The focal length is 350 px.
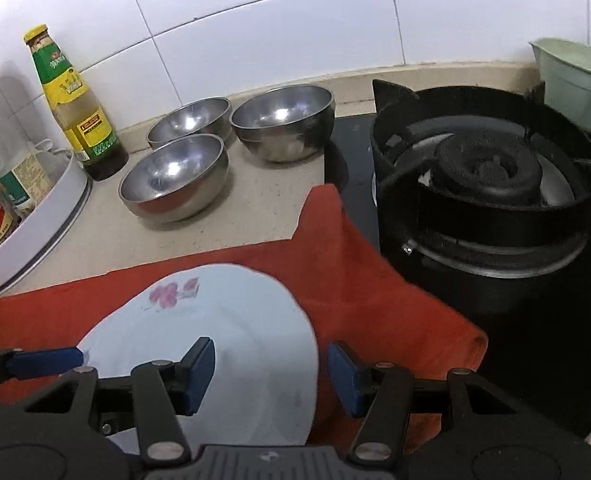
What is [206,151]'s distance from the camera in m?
0.345

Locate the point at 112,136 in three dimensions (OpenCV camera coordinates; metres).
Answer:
(-0.266, -0.158, 0.461)

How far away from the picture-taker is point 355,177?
12.71 inches

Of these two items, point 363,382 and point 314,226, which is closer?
point 363,382

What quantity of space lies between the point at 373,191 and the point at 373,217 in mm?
33

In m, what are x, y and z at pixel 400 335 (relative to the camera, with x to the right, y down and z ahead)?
(0.054, 0.047, 0.171)

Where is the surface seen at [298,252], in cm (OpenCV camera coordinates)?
(0.2, 0.9, 25.2)

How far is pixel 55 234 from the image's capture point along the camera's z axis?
1.234 ft

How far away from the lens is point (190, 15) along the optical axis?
381mm

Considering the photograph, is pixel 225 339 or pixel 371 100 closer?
pixel 225 339

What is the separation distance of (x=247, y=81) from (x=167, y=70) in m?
0.116

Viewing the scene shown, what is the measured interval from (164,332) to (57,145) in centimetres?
52.6

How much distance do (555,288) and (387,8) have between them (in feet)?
1.206

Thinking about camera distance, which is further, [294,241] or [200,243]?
[200,243]

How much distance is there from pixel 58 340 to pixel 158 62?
38.0cm

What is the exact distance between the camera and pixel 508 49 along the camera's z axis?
0.374 m

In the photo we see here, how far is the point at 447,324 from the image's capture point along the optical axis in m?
0.166

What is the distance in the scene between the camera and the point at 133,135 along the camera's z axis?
49.3cm

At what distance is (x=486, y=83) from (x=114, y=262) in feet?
1.670

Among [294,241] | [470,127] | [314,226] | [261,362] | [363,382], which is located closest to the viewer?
[363,382]

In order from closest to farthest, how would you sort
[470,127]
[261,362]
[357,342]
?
[261,362], [357,342], [470,127]

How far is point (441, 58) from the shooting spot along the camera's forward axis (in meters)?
0.403

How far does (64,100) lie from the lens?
1.242ft
